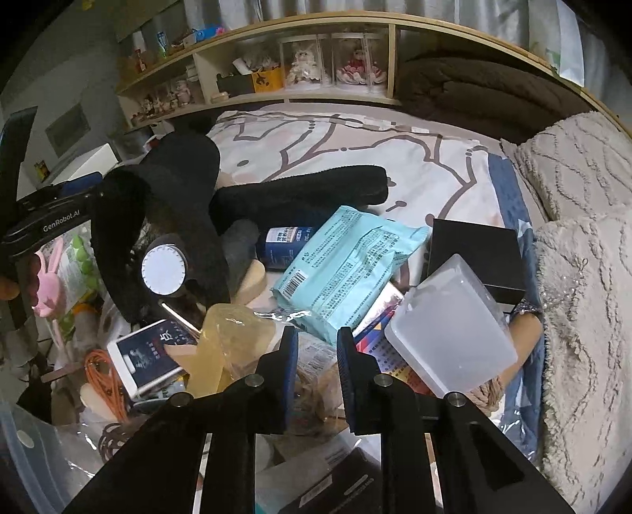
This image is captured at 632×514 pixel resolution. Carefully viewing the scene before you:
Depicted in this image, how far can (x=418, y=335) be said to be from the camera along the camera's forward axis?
6.03 inches

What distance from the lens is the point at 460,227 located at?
0.825 feet

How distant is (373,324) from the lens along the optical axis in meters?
0.202

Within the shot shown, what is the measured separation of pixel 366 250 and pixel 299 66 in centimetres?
78.5

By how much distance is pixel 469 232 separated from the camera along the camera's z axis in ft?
0.796

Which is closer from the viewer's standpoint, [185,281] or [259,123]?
[185,281]

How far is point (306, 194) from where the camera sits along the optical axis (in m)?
0.248

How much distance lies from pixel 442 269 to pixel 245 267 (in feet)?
0.624

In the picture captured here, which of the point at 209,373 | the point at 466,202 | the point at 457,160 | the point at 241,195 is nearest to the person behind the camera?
the point at 209,373

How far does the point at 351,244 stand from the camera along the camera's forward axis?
0.222 metres

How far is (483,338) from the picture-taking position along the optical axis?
130 mm

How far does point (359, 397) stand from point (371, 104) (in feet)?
2.509

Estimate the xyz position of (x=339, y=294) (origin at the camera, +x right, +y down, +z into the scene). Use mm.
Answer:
(18, 20, 205)

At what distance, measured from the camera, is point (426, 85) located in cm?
43.1

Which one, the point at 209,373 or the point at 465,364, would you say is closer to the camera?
the point at 465,364

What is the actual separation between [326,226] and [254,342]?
5.47 inches

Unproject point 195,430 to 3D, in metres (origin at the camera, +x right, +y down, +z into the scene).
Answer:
(-0.037, 0.048, 0.056)

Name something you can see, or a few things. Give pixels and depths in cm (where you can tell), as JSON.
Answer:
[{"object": "frosted plastic box", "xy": [450, 336], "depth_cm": 14.2}, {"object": "white round lid", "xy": [163, 270]}, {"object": "pale blue packet", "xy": [347, 269], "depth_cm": 21.3}]
